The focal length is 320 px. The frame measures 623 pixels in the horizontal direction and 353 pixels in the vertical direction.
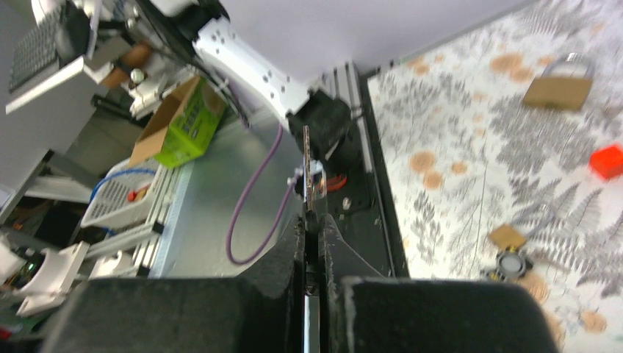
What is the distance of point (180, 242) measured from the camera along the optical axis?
66.4 cm

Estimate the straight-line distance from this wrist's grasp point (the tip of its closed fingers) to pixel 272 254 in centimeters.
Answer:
5.7

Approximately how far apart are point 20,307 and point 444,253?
98.6 centimetres

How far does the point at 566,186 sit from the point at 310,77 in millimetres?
570

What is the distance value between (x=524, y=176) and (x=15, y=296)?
3.447 ft

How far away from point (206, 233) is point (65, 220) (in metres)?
2.221

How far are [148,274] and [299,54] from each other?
57.9 cm

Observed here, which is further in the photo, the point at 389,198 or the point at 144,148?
the point at 144,148

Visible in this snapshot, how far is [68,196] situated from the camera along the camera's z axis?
6.591ft

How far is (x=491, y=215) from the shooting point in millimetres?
387

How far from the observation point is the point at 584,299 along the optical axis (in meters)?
0.301

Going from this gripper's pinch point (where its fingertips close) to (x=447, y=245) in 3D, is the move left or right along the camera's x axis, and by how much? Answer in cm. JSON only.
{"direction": "right", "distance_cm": 16.6}

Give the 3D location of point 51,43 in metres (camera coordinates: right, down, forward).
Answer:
(-0.493, -0.256, 0.589)

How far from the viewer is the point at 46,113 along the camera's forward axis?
6.200ft

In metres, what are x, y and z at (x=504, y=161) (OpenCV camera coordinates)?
(0.251, -0.025, 0.418)

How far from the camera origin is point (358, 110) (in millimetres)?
622

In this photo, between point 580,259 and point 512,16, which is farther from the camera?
point 512,16

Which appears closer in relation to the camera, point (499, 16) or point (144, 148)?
point (499, 16)

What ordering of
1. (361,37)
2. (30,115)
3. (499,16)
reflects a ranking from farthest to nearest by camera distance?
1. (30,115)
2. (361,37)
3. (499,16)

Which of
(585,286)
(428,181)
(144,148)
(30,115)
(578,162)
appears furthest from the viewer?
(30,115)

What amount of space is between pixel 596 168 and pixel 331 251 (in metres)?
0.399

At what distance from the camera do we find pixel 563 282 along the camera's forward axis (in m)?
0.316

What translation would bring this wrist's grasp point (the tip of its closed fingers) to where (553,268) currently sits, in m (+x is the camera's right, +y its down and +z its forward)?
(0.249, 0.073, 0.177)

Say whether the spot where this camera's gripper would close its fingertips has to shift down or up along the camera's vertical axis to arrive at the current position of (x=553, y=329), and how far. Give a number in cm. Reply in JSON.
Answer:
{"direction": "down", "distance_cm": 12.4}

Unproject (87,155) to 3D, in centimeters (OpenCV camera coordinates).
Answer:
(-166.5, -18.0, 230.2)

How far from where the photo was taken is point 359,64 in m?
0.746

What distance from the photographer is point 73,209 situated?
90.01 inches
